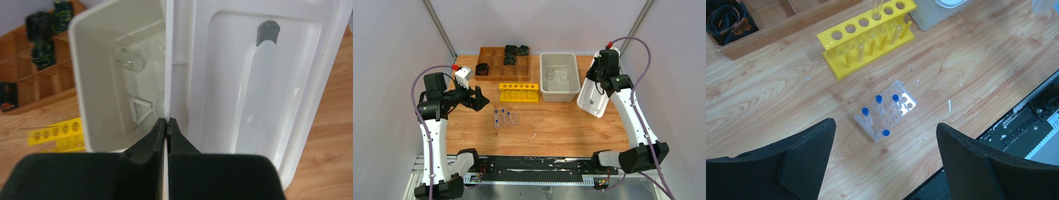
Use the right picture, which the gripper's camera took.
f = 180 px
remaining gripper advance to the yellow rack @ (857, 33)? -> 26.0 cm from the fingertips.
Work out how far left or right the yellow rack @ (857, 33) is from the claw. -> It comes to 6.2 cm to the left.
